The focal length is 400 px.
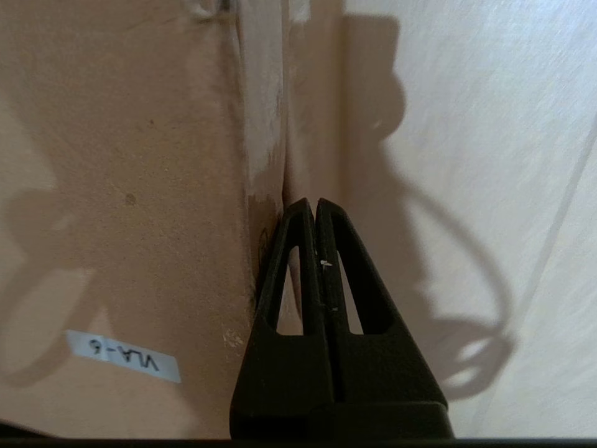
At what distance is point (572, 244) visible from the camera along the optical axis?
0.845ft

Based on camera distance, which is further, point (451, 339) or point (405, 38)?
point (451, 339)

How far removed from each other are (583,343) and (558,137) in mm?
179

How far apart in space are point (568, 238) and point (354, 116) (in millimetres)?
154

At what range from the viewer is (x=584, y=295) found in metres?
0.28

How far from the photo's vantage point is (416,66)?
213 mm

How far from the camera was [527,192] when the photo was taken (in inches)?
9.56

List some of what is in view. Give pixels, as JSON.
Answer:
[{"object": "small glossy white paper sticker", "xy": [122, 355]}]

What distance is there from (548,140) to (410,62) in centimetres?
8.7

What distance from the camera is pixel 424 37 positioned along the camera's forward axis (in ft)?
0.66

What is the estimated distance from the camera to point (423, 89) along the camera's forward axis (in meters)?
0.22

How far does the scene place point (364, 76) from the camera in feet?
0.72

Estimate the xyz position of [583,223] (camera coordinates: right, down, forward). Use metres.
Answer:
(0.171, -0.001, 0.247)

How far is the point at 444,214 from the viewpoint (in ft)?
0.88

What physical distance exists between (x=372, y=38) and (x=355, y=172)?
82 millimetres

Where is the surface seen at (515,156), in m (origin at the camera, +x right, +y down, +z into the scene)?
(0.122, -0.038, 0.230)

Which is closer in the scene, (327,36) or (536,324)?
(327,36)
